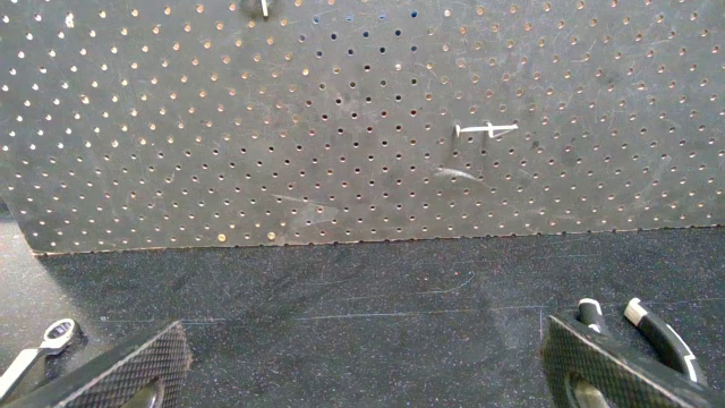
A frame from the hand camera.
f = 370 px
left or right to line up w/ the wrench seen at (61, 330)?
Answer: From what I can see, left.
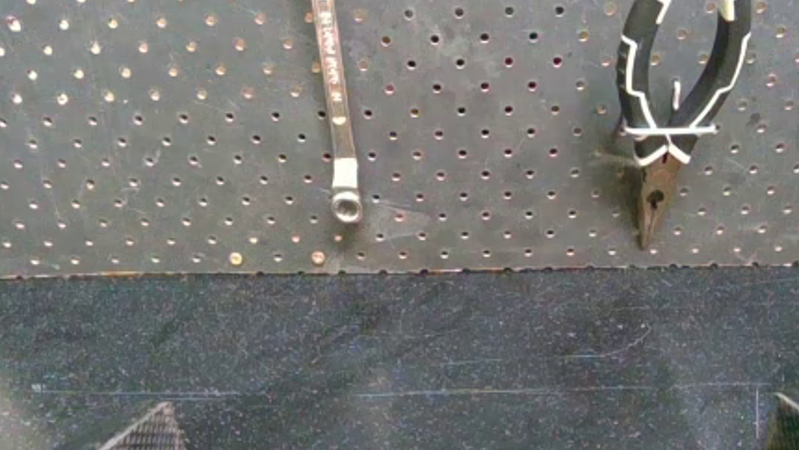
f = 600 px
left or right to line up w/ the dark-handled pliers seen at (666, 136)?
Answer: From what I can see, right.
